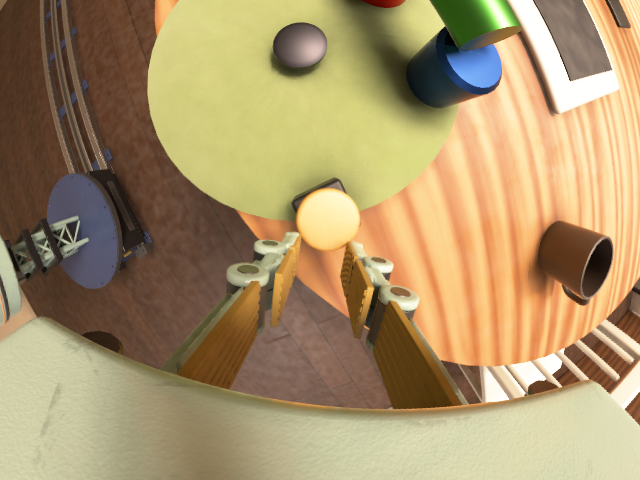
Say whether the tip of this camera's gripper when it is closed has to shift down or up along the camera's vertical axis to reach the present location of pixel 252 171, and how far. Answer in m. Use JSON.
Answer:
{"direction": "up", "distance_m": 0.088}

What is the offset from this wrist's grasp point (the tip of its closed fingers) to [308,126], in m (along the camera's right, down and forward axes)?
(-0.012, -0.131, 0.047)

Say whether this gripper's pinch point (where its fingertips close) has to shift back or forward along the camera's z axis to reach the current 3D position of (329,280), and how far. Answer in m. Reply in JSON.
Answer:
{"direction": "forward", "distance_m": 0.104}

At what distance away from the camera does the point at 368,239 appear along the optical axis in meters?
0.290

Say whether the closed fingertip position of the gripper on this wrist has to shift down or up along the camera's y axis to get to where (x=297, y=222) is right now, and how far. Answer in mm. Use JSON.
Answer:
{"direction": "up", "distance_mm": 33}

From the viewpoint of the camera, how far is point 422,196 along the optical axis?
0.911 ft

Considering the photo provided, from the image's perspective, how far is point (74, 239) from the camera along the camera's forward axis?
704mm

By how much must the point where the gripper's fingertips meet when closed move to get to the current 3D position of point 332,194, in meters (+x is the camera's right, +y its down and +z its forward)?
(0.009, -0.055, 0.007)

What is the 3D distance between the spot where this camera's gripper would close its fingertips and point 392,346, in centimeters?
10.4

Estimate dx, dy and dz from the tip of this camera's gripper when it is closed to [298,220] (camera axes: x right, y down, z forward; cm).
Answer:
(-1.8, -3.5, 1.3)

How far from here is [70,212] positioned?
0.738m

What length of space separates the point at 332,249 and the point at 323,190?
1.93 inches

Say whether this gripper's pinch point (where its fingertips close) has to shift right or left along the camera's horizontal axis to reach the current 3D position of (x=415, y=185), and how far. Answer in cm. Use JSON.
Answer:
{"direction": "right", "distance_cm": 10.3}

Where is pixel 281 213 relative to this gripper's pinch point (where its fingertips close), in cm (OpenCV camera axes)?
(-4.1, -4.6, 7.4)

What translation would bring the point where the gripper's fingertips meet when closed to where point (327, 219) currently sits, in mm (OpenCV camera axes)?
(5, -35, 12)

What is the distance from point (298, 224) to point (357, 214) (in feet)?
0.157

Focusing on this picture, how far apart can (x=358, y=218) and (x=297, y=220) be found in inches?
1.93

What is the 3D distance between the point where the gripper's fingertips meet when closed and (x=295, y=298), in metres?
0.976

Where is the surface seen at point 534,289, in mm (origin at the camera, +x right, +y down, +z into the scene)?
(339, 78, 321)

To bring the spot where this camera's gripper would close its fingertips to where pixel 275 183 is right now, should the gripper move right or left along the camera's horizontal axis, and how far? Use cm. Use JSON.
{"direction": "left", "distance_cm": 4.6}
